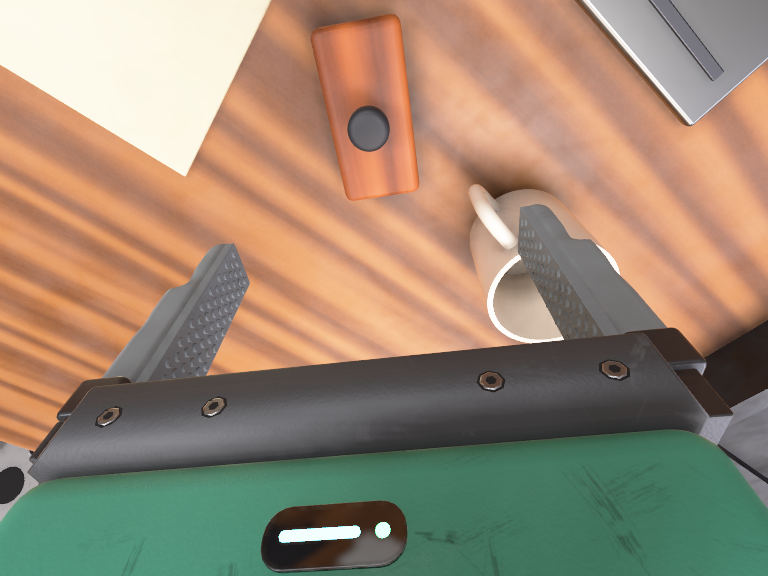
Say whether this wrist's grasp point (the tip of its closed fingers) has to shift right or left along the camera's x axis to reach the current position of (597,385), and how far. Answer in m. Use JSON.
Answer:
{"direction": "right", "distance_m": 0.038}

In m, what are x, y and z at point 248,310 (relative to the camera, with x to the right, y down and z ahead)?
(-0.140, 0.023, 0.423)

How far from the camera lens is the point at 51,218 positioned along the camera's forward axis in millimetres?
364

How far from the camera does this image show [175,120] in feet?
1.030

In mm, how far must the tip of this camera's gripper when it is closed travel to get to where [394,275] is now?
234

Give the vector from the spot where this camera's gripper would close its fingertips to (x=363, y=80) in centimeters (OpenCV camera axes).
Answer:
(-1.1, -12.4, 11.4)

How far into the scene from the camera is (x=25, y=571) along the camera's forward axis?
2.17 inches

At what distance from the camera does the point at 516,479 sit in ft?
0.184

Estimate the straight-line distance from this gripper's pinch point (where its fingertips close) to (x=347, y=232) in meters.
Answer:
0.212

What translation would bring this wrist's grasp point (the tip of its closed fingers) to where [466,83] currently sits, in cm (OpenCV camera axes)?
(6.3, -13.3, 13.6)

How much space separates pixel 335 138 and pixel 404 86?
0.061 m

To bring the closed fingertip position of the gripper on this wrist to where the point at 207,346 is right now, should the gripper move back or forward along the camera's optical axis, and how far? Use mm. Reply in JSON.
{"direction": "back", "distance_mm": 30}

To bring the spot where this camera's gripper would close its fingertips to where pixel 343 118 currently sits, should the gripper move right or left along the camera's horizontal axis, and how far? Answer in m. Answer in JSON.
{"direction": "left", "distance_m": 0.026}

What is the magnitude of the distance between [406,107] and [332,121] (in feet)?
0.176

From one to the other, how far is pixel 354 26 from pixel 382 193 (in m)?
0.113

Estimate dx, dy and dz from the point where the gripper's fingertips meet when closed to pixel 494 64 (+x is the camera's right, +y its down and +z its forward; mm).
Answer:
(82, -143, 129)

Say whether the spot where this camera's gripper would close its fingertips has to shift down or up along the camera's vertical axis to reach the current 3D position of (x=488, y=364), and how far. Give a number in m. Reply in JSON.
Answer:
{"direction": "down", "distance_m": 0.030}

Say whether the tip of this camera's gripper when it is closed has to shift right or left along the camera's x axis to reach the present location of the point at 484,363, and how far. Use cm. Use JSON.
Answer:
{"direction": "right", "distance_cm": 2.1}

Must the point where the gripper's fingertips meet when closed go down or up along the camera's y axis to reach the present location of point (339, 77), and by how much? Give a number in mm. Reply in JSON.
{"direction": "up", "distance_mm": 126}

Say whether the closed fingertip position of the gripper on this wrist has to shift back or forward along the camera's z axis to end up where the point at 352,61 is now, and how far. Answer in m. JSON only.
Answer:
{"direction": "forward", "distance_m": 0.107}
